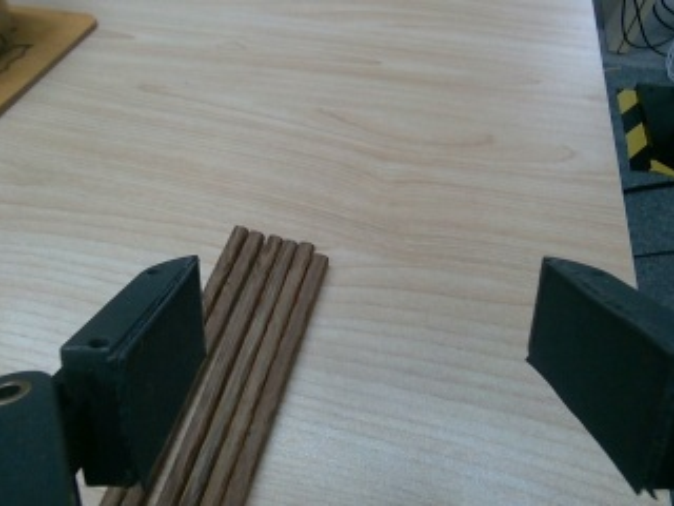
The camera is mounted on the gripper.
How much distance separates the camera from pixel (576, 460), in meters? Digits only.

0.153

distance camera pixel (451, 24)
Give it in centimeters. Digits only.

32.3

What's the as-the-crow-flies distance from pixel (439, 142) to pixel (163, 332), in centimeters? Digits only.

20.4

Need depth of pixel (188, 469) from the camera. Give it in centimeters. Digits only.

14.9

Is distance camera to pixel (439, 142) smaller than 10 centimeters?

No

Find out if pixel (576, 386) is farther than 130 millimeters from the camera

No

